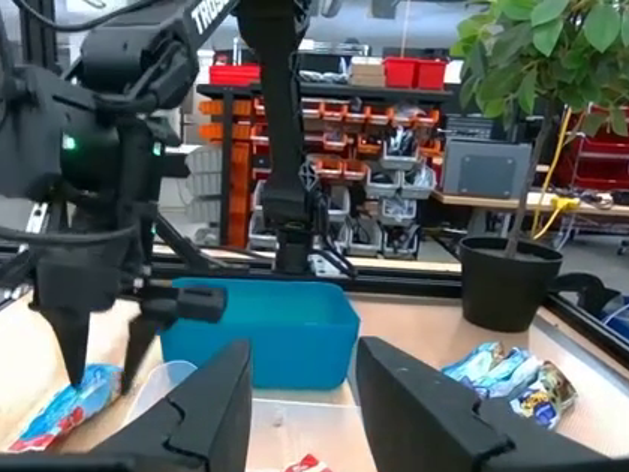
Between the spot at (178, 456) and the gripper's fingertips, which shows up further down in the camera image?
the spot at (178, 456)
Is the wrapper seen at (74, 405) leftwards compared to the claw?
yes
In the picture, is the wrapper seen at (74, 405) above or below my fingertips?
below
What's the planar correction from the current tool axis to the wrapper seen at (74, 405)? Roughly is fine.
15 cm left and 17 cm down
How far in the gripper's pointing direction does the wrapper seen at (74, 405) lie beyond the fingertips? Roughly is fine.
approx. 21 cm
